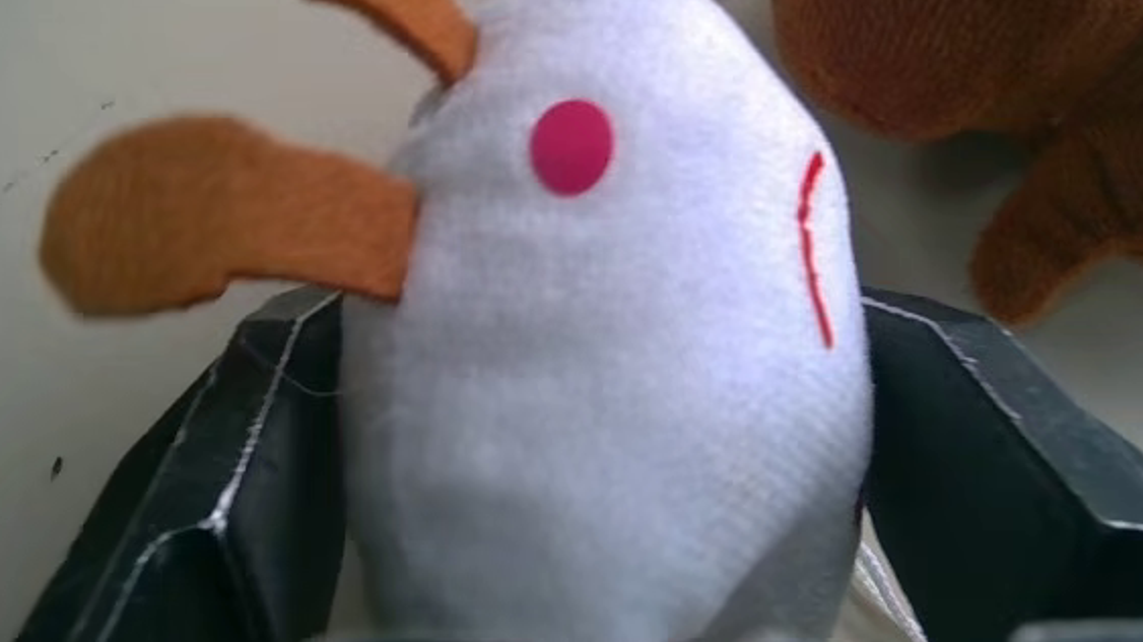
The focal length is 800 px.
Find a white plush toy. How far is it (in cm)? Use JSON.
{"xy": [608, 399], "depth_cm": 6.4}
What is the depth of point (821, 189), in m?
0.08
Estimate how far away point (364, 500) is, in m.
0.07
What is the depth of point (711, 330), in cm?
6.6
